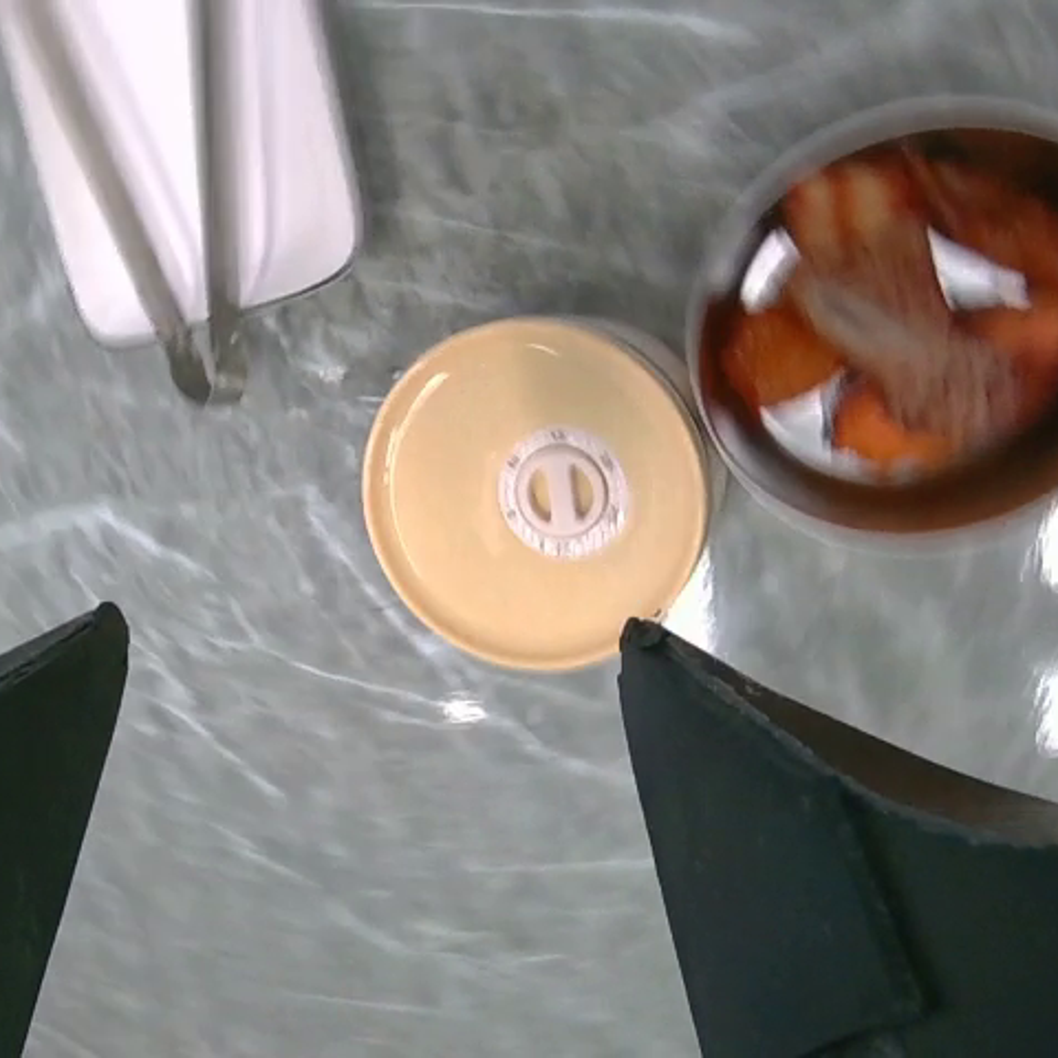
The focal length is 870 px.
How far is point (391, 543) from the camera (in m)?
0.303
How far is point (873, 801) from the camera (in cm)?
7.5
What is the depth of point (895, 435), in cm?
26.7
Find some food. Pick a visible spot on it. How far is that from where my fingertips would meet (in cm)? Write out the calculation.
Where the fingertips would meet: at (370, 637), depth ≈ 14.9 cm
Food: at (944, 375), depth ≈ 25.2 cm
Ahead = object depth - fingertip depth = 25.2 - 14.9 = 10.3 cm
Right of the fingertips ≈ 16.5 cm
Down from the fingertips ≈ -6.4 cm
Total distance = sqrt(ahead^2 + right^2 + down^2) = sqrt(10.3^2 + 16.5^2 + (-6.4)^2) = 20.5 cm
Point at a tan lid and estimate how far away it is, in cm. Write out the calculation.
Position in the image: (536, 468)
Edge pixels: (411, 369), (655, 613)
Span in pixels = sqrt((655 - 411)^2 + (613 - 369)^2) = 345 px
Physical span ≈ 11.1 cm
Depth = focal length * physical span / span in pixels = 870 * 11.1 / 345 = 28.0 cm
